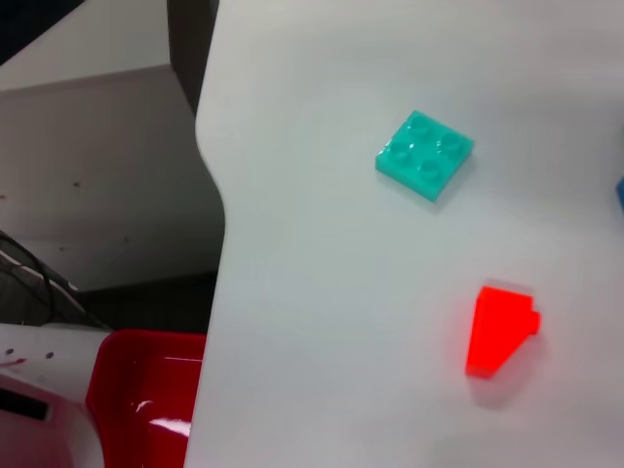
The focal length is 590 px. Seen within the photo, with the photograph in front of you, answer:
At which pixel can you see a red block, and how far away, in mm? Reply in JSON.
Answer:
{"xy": [500, 331], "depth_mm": 217}

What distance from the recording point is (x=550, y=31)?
0.29 m

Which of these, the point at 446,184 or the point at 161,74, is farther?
the point at 161,74

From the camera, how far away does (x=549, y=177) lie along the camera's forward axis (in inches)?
10.06

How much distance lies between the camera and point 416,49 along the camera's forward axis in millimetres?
291

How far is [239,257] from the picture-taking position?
254 mm

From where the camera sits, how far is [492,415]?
0.715 feet

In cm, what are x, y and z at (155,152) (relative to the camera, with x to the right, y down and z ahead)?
(-18.8, -9.9, 68.7)

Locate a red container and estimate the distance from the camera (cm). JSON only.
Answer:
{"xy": [147, 389], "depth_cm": 72.4}

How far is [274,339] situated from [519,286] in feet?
0.33

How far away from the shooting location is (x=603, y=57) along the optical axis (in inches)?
10.97

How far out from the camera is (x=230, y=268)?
9.91 inches

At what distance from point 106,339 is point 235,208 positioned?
474 millimetres

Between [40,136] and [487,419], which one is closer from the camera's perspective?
[487,419]

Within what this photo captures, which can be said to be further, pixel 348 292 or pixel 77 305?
pixel 77 305

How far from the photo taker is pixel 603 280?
0.23 metres

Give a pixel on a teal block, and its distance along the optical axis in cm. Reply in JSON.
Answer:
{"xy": [424, 153], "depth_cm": 25.5}

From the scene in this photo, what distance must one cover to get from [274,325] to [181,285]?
0.84 meters

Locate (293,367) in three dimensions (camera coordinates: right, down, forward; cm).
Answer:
(-0.9, 5.1, 23.2)
